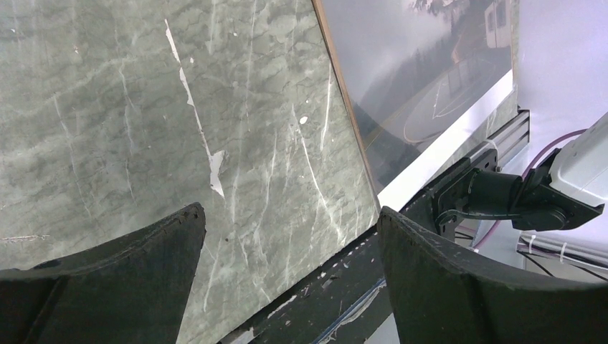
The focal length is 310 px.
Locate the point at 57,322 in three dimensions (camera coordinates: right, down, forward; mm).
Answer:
(-49, 29, 60)

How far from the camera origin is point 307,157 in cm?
26.1

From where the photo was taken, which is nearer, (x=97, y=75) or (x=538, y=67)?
(x=97, y=75)

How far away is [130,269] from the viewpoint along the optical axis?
0.09 m

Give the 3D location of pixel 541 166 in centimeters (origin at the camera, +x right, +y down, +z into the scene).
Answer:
(29.5, -0.9, 37.8)

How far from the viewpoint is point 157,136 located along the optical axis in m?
0.18

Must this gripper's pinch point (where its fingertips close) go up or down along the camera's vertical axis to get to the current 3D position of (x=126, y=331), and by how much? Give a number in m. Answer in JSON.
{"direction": "down", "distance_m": 0.026}

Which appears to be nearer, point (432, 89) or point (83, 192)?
point (83, 192)

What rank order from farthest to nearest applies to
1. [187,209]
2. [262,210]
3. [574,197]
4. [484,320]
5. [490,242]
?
[490,242], [574,197], [262,210], [187,209], [484,320]

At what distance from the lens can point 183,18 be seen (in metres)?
0.18

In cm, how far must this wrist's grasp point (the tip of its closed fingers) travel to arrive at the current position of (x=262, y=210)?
9.5

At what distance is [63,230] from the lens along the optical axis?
6.33 inches

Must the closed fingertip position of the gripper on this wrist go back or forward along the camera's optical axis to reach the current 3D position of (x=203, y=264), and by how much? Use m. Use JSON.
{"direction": "forward", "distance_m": 0.065}

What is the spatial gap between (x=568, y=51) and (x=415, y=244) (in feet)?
2.17

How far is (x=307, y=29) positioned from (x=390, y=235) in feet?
0.61

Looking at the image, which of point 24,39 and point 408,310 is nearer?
point 408,310

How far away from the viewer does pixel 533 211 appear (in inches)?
14.58

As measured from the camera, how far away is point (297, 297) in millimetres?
275

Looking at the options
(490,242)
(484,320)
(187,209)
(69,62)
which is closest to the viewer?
(484,320)

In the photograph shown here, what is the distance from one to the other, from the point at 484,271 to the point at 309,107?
20.3cm

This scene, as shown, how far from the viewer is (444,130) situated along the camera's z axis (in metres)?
0.41

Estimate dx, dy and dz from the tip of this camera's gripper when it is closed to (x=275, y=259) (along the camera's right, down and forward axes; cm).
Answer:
(-1.7, 5.2, 10.5)

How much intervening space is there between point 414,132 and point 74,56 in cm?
32.1

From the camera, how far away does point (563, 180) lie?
0.33m

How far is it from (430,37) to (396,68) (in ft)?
0.26

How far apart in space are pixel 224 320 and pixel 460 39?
42.6cm

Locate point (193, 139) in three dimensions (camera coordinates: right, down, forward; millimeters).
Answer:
(-70, -22, 199)
